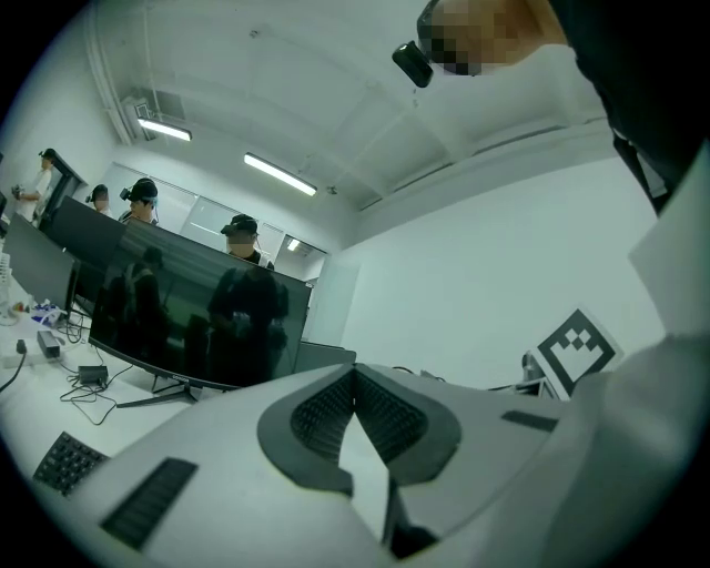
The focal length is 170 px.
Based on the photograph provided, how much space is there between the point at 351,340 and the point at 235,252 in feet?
5.643

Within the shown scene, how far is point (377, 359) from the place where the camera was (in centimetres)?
171.1

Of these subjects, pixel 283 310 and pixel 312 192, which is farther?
pixel 312 192

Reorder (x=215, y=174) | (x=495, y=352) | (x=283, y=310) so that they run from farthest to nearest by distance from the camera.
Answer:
(x=215, y=174), (x=495, y=352), (x=283, y=310)

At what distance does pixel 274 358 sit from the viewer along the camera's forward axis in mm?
433

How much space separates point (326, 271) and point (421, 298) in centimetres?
208.5

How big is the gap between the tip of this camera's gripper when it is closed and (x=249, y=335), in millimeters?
425

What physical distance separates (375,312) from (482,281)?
1194 mm

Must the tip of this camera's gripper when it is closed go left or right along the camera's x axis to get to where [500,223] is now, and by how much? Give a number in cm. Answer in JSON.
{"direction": "right", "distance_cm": 118.0}

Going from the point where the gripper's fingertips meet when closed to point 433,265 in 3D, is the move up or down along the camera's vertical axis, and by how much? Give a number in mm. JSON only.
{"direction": "up", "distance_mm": 223}

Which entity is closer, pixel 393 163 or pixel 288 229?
pixel 393 163

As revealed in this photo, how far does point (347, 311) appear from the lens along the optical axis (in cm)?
244.2

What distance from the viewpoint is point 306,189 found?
2.219 m

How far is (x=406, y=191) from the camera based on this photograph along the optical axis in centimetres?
243.8

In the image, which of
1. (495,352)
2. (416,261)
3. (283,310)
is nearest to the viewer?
(283,310)

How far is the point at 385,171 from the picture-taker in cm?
247.2

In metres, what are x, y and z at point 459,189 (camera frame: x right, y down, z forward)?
(1.305, -1.171, 1.718)

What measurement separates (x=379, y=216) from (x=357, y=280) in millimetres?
1353

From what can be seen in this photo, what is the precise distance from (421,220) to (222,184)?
3191 millimetres

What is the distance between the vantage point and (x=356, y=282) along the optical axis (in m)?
2.498

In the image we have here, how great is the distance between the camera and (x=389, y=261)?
80.68 inches

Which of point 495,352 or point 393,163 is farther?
point 393,163

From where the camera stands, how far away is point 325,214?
319.2 cm

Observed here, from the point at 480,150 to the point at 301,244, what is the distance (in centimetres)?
333.5

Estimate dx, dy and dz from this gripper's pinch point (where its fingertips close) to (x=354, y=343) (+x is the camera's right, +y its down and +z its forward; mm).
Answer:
(-11, 730, 1989)

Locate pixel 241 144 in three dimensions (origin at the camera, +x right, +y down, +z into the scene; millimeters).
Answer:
(-2125, -2602, 2234)

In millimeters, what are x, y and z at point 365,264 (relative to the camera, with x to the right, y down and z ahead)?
(160, -275, 2449)
